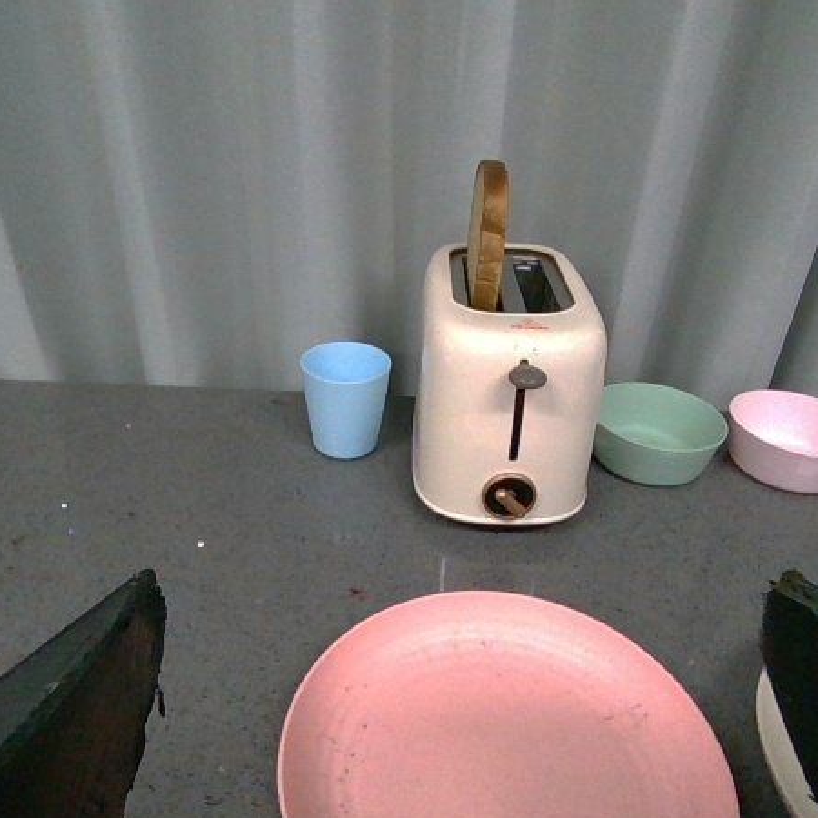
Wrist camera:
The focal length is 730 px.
Prompt: If the end effector should aim straight at the pink plate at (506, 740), what in-plane move is needed in mm?
Response: Right: 54 millimeters; down: 280 millimeters.

Prompt: How far from the camera would you say the pink plate is in mm?
Response: 409 millimeters.

